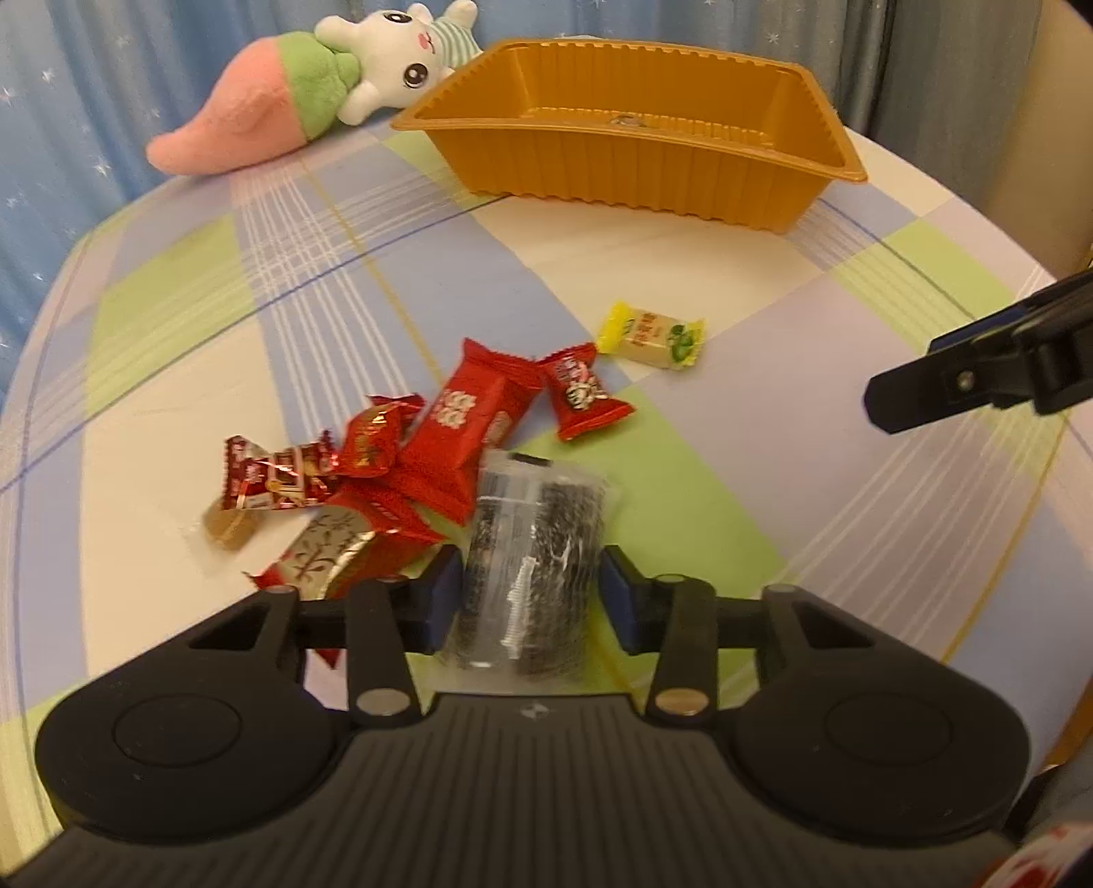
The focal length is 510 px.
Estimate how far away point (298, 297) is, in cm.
27.4
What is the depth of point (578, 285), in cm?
25.3
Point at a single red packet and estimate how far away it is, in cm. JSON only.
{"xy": [581, 389], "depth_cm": 19.4}
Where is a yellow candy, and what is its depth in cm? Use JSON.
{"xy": [649, 335], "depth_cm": 21.4}
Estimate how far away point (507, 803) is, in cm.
4.4
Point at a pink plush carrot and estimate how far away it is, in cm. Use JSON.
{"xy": [239, 115], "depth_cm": 32.9}
